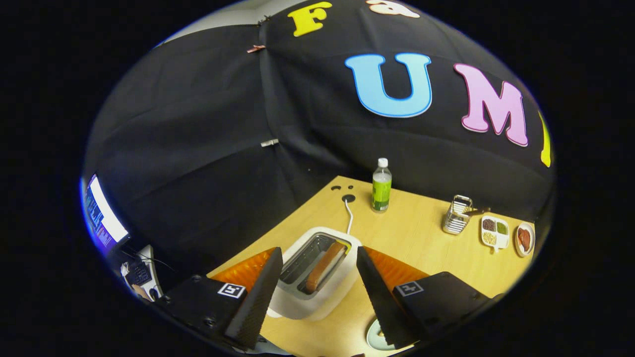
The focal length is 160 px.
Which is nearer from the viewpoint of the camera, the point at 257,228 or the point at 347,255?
the point at 347,255

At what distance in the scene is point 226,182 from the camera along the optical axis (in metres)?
0.733

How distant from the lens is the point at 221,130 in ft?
2.142

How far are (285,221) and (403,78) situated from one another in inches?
28.82

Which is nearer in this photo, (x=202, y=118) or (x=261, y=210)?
(x=202, y=118)

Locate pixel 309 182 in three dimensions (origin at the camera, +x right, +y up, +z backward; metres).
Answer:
(-0.082, 0.020, -1.022)

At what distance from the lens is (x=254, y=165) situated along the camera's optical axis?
84.2cm

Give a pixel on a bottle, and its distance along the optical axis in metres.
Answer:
(381, 186), 0.487 metres

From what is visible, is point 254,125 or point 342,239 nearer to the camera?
point 342,239

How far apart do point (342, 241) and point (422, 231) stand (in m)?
0.319

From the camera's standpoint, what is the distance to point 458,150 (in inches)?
16.32

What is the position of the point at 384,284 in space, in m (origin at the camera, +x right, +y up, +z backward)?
(0.039, -0.071, -0.077)

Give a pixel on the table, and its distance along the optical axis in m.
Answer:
(421, 238), 0.395 m

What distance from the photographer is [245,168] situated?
804 millimetres

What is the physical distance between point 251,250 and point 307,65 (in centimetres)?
91.4

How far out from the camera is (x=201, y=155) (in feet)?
1.977

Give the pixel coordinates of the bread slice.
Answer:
[325,266]

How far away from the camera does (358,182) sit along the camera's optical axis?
29.12 inches

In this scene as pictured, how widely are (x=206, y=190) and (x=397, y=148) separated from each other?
0.886 metres

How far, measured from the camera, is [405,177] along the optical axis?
623 mm
